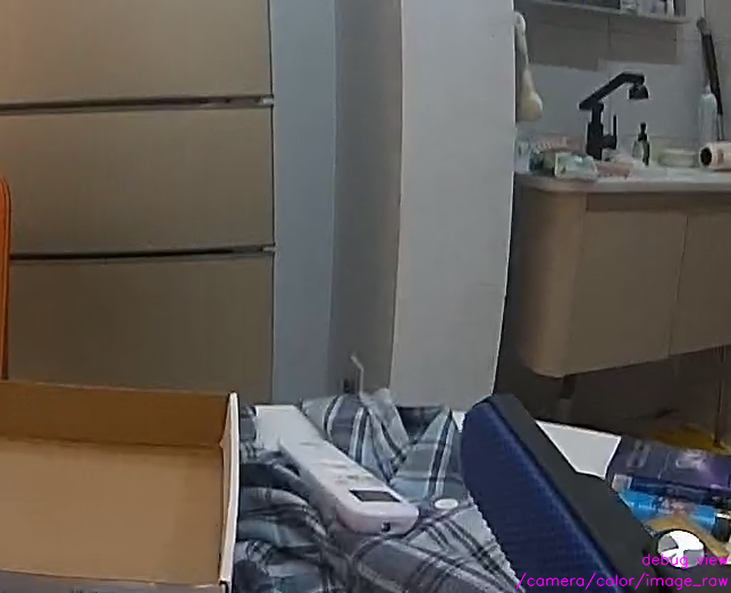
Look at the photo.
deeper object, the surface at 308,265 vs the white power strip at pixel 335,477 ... The surface at 308,265.
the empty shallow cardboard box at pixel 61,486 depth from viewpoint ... 0.4 m.
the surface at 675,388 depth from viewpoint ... 2.2 m.
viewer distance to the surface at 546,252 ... 1.4 m.
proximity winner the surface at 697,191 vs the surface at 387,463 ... The surface at 387,463.
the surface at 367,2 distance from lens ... 1.4 m.
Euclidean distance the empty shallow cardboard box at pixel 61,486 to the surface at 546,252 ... 1.2 m.
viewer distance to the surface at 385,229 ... 1.4 m.
